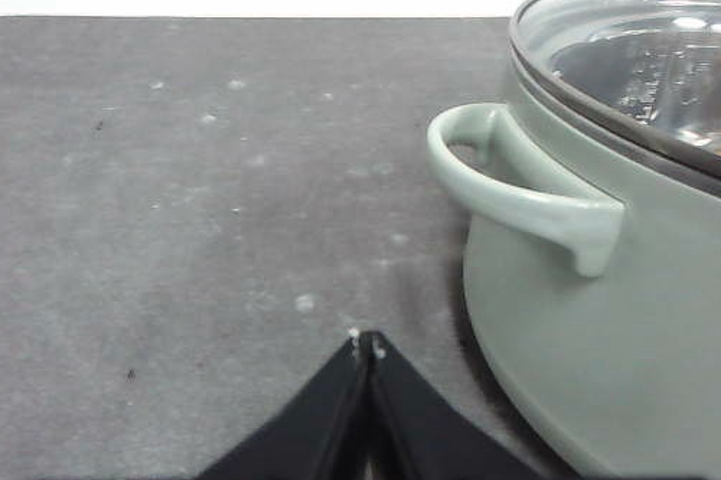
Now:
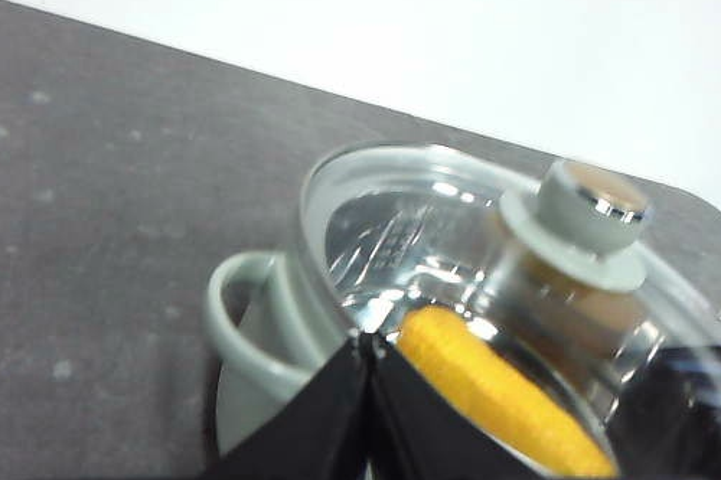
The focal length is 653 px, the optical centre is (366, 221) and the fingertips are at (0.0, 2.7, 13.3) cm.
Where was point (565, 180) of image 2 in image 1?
out of view
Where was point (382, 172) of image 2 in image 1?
[604, 16]
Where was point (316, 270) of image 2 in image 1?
[557, 89]
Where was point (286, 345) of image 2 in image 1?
[536, 185]
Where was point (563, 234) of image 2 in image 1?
out of view
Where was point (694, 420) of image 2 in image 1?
out of view
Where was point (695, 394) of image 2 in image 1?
out of view
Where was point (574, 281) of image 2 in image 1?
out of view
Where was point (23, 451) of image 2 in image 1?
[283, 379]
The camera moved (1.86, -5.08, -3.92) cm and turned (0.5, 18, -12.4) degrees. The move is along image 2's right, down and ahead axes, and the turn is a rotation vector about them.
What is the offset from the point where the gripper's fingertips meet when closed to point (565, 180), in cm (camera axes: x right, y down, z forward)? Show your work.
Match in image 1: out of view, so can't triangulate
Depth ≈ 27.2 cm
Right of the camera = (x - centre x) * depth / focal length = (565 - 366) * 27.2 / 653 = 8.3 cm
Down from the camera = (y - centre y) * depth / focal length = (180 - 221) * 27.2 / 653 = -1.7 cm
From the fingertips = (right, down, depth) - fingertips = (8.3, -1.7, 27.2) - (0.0, 2.7, 13.3) = (8.3, -4.4, 13.9) cm
Between the fingers? no
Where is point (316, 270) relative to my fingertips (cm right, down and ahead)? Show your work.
Match in image 1: (557, 89)
Lens distortion: small
Without the rotation = (557, 89) rotated by (-0.5, -18, 12.4) degrees = (370, 121)
Disparity in y = 121 - 270 = -149 px
Pixels from centre = 121 - 221 = -100 px
Depth = (focal length * move down - pixels from centre * move ahead) / disparity = (653 * (-5.08) - (-100) * (-3.92)) / (-149) = (-3317.24 - 392) / (-149) = -3709.24 / (-149) = 24.9 cm
Right of the camera = (x - centre x) * depth / focal length = (316 - 366) * 24.9 / 653 = -1.9 cm
Down from the camera = (y - centre y) * depth / focal length = (270 - 221) * 24.9 / 653 = 1.9 cm
From the fingertips = (right, down, depth) - fingertips = (-1.9, 1.9, 24.9) - (0.0, 2.7, 13.3) = (-1.9, -0.8, 11.6) cm
Between the fingers? no
